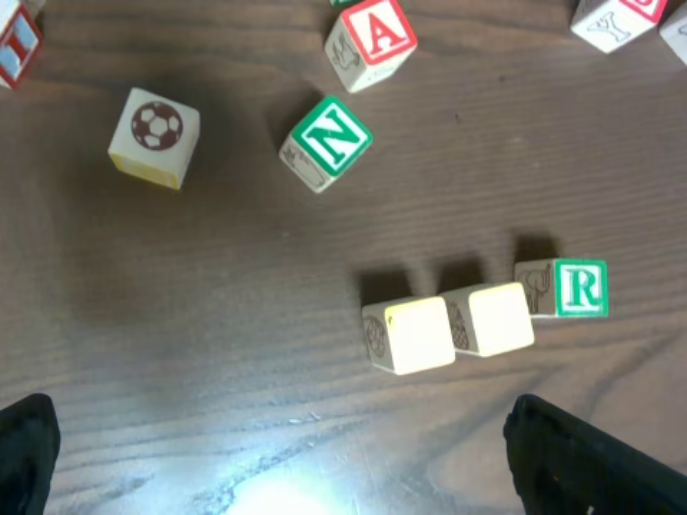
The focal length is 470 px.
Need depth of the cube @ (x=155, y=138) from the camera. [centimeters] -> 19.4 cm
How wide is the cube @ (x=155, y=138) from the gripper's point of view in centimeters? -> 3.2 cm
